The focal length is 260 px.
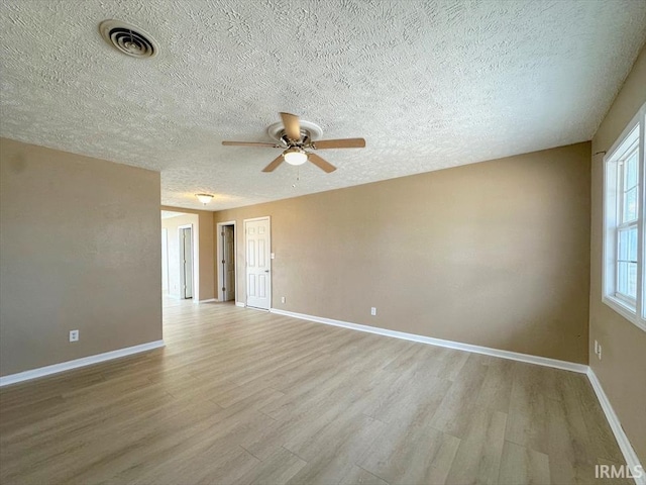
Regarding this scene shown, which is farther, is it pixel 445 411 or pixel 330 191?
pixel 330 191

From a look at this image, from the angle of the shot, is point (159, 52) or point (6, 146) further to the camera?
point (6, 146)

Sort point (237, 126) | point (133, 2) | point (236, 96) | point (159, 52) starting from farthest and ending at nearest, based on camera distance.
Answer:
point (237, 126), point (236, 96), point (159, 52), point (133, 2)

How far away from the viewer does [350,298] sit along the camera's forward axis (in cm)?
463

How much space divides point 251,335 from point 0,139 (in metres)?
3.63

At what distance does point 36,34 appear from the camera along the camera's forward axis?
1.35 m

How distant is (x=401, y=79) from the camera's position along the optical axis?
68.1 inches

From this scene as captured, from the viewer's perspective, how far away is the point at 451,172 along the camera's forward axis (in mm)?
3648

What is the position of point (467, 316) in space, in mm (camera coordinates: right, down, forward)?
(1939, 993, 3500)

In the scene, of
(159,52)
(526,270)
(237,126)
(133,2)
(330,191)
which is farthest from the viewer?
(330,191)

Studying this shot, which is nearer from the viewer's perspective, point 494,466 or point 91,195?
point 494,466

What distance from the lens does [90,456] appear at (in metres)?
1.71

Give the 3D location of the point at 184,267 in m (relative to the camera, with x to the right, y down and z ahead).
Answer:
(-4.05, 0.72, 7.62)

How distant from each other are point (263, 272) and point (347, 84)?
4.89m

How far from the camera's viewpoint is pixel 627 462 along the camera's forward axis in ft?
5.38

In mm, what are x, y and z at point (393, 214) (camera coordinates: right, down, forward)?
(1124, -445, 4188)

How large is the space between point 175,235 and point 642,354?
8959 millimetres

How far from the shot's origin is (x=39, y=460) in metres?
1.68

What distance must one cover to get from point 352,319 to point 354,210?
1921 mm

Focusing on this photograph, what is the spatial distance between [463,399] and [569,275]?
189 cm

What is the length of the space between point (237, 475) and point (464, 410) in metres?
1.81

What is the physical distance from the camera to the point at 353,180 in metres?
4.29

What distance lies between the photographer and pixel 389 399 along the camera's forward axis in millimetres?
2379
